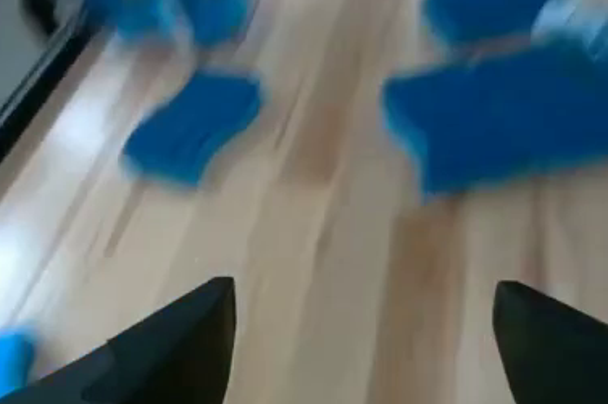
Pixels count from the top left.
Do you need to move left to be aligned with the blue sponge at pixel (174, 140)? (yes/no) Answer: Yes
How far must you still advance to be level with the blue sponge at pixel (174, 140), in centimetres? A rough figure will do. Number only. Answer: 28
